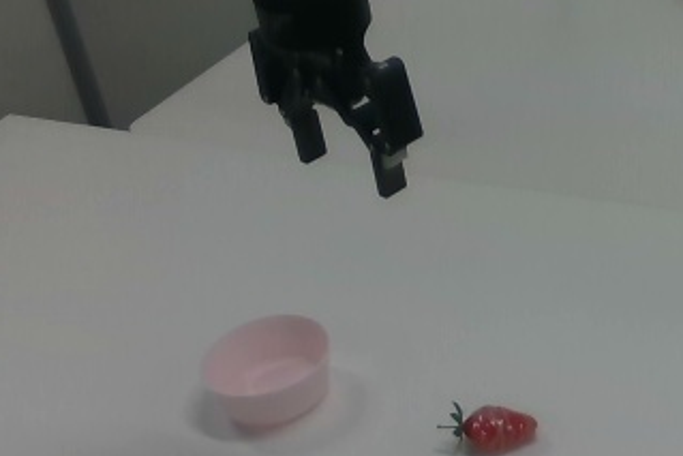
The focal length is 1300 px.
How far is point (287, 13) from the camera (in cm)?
83.9
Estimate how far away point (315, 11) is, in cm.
83.9
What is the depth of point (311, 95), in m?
0.912
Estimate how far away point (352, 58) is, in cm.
86.5
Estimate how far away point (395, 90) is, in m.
0.860
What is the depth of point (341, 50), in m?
0.859
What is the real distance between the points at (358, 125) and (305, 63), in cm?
6.0
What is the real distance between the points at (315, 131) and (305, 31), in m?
0.133
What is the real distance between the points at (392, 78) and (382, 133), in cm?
3.9
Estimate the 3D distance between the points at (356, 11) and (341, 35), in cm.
1.9
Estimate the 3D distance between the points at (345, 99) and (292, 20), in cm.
6.7
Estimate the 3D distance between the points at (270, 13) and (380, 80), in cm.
8.3
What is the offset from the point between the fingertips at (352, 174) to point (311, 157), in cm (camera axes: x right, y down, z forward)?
-3.3, -1.4, 2.4
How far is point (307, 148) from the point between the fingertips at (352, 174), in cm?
4.5
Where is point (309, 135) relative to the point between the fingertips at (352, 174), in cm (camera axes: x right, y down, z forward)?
-3.4, -3.0, 1.6
